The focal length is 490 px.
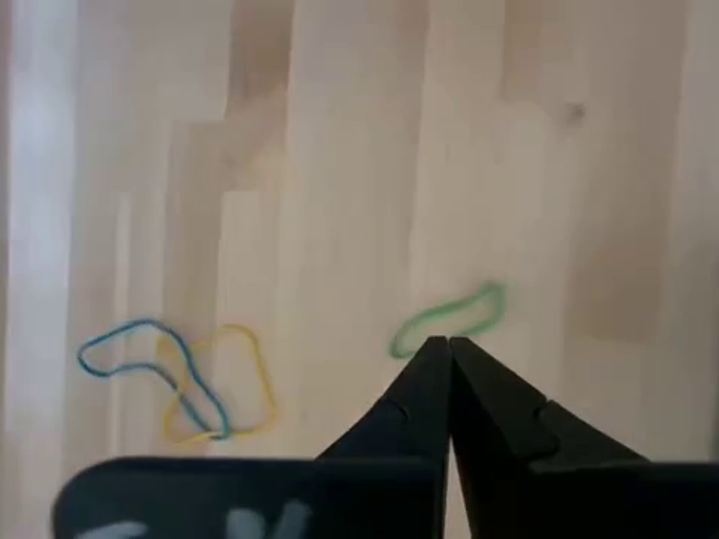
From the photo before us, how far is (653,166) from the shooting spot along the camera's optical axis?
24.5cm

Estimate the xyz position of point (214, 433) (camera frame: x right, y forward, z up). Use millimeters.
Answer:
(-103, 355, -118)

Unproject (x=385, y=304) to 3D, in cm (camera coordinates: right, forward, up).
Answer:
(1.7, 30.4, -2.2)

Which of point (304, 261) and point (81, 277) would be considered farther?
point (81, 277)

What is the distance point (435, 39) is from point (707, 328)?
0.734 ft

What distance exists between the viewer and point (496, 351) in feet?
0.91

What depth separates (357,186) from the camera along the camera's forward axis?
0.31m

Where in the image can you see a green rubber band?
[453,313]

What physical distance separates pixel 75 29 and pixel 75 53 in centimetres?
1.9

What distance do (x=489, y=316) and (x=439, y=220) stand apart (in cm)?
6.4

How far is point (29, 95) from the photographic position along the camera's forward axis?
421mm

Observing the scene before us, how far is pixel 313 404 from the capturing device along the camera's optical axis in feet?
1.07

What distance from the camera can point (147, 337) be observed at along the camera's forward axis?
37.8 centimetres

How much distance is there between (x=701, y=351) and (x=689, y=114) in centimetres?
12.4

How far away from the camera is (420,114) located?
0.29m

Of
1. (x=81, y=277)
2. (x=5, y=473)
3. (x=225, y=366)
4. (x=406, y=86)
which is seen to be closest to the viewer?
(x=406, y=86)

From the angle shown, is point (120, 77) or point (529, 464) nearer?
point (529, 464)

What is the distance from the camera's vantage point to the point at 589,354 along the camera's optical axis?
0.26m
